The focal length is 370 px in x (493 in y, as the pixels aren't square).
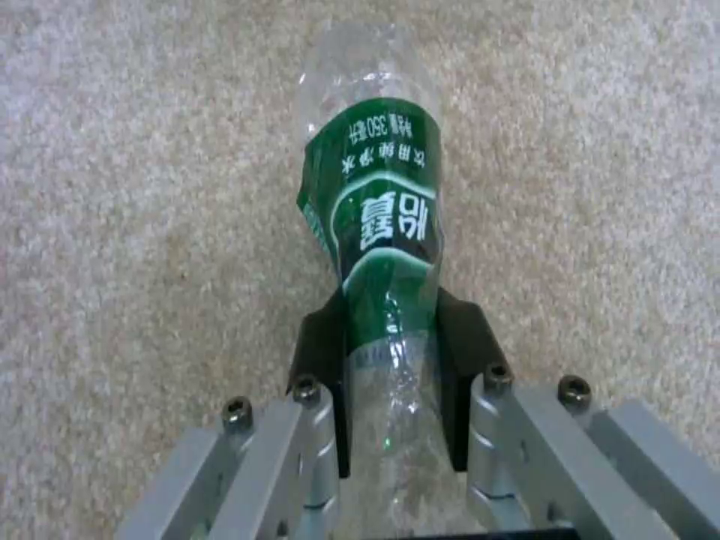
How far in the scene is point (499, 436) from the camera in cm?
8.7

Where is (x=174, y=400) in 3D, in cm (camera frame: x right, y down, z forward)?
(-6.9, 3.8, 13.8)

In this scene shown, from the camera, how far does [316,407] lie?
3.53 inches

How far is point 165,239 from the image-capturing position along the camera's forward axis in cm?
15.4

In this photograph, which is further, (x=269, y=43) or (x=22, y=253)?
(x=269, y=43)

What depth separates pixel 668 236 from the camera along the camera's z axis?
0.599ft

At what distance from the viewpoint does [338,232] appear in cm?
12.5

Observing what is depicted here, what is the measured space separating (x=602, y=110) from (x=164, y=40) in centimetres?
22.8

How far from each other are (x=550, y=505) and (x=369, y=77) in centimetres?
10.7

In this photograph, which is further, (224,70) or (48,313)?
(224,70)

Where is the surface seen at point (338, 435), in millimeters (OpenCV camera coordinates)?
(-6, 33, 97)

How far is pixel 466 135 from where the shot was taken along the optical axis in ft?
0.601

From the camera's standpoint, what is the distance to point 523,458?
78 mm

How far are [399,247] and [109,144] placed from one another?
0.136 m

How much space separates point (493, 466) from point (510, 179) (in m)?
0.120

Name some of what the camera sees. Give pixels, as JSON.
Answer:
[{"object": "clear bottle", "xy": [382, 224]}]

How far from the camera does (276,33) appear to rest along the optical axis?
186 mm
